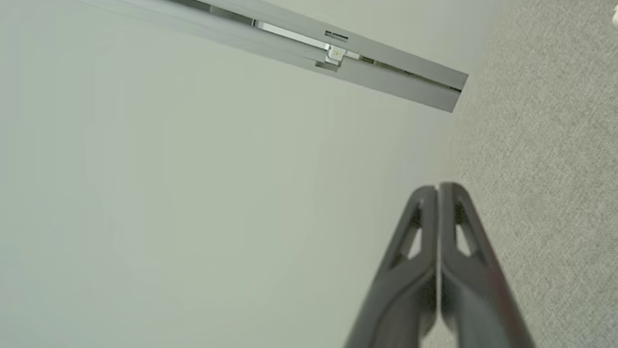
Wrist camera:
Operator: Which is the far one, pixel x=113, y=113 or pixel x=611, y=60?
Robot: Of pixel x=113, y=113 and pixel x=611, y=60, the more remote from the camera is pixel x=113, y=113.
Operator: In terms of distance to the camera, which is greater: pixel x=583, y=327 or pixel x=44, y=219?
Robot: Depth comparison of pixel x=583, y=327 and pixel x=44, y=219: the farther is pixel x=44, y=219.
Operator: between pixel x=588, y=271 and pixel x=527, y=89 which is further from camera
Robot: Of pixel x=588, y=271 and pixel x=527, y=89, the more distant from the viewpoint is pixel x=527, y=89.
